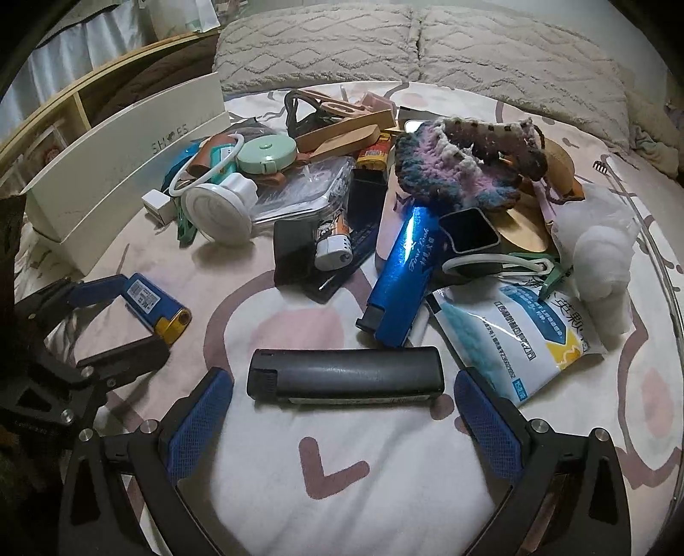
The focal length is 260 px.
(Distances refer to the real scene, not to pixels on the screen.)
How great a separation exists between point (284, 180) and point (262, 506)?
0.19 m

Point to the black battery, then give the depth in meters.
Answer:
(346, 377), 0.094 meters

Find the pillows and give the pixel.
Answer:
[411, 51]

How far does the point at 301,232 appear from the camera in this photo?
12.9 cm

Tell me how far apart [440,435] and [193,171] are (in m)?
0.25

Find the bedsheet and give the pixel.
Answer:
[364, 471]

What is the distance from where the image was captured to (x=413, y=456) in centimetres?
7.9

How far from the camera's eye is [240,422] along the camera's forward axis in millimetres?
92

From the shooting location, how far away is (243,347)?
4.51 inches

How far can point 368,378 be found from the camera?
0.09 metres

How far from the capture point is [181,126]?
0.24 metres

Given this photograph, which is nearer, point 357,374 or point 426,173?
point 357,374

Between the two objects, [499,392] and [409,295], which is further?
[409,295]

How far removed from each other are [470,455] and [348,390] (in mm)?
53

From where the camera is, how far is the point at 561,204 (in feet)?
0.31

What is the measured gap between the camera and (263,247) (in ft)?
0.52

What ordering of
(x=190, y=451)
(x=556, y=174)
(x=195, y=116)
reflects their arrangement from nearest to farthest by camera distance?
(x=190, y=451) < (x=556, y=174) < (x=195, y=116)

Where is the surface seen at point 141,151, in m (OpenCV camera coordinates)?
(-0.226, -0.160, 0.196)

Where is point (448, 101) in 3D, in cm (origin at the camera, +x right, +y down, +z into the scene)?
(15.9, -29.7, 30.2)

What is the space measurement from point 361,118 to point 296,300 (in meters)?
0.17
